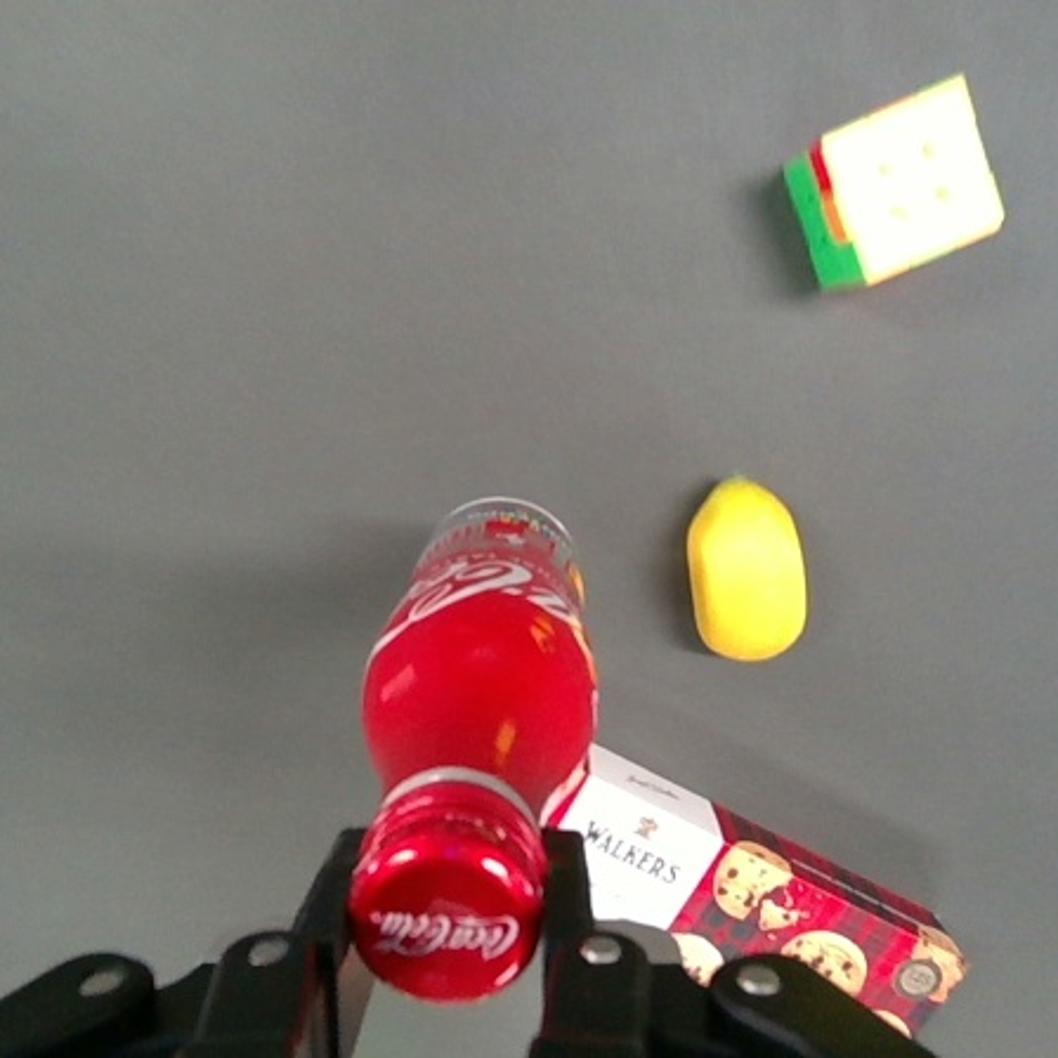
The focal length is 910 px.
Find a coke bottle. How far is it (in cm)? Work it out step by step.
Position in the image: (480, 686)
Opposite edges: (367, 742), (584, 757)
Apparent span = √((584 − 367)² + (757 − 742)²) = 218 px
Actual span ≈ 4.3 cm
Distance from the camera = focal length × actual span ÷ apparent span = 910 × 4.3 ÷ 218 = 17.9 cm
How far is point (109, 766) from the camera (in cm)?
46.6
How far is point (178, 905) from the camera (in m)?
0.487
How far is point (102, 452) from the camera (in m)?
0.426
